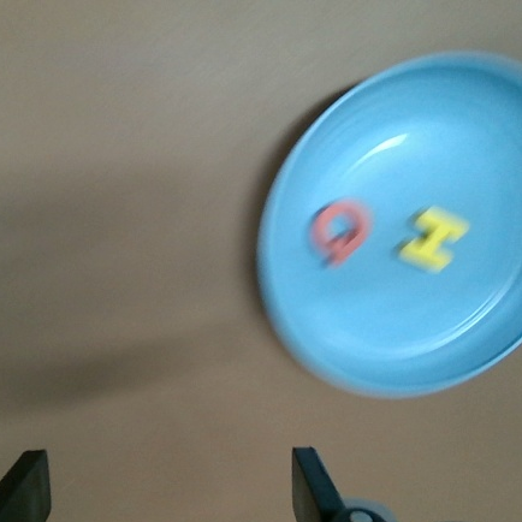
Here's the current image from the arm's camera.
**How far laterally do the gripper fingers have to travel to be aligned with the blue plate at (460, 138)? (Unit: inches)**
Right: 6.4 inches

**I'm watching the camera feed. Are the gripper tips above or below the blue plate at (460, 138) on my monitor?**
Below

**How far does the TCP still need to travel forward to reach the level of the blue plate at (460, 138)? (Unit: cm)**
Approx. 12.1 centimetres

